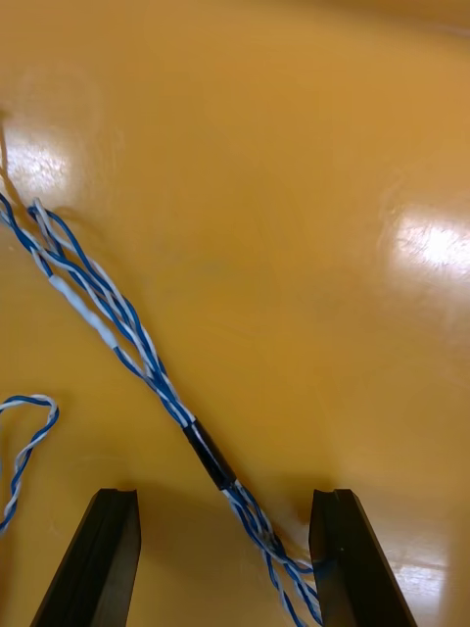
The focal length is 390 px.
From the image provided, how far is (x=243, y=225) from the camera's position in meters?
0.094

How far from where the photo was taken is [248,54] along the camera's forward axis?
0.088 meters

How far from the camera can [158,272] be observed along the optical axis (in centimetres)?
9.6

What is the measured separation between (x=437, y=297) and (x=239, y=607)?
0.344ft

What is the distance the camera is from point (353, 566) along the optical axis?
0.252 ft

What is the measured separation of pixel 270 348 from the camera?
0.099m

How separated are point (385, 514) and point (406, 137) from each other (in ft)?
0.329

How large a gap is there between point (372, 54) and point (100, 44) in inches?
2.46

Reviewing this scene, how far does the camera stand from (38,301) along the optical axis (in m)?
0.096

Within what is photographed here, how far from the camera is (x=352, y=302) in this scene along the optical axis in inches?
3.84

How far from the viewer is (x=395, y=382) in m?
0.101

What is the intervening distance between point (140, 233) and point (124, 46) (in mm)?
42

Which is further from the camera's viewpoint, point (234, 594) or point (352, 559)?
point (234, 594)

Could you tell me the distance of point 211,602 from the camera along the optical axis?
11.3cm

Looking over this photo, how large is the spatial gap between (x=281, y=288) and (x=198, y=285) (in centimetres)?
2.1

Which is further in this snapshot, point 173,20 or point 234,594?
point 234,594

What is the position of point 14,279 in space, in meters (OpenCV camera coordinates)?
(-0.053, -0.008, 0.095)

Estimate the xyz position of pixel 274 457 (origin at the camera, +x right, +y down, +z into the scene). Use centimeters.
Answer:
(1.3, 3.9, 10.5)

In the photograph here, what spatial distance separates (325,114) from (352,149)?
0.010 m

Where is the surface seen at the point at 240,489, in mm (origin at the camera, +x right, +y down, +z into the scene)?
(4, 47, 103)

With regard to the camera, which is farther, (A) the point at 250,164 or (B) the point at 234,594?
(B) the point at 234,594
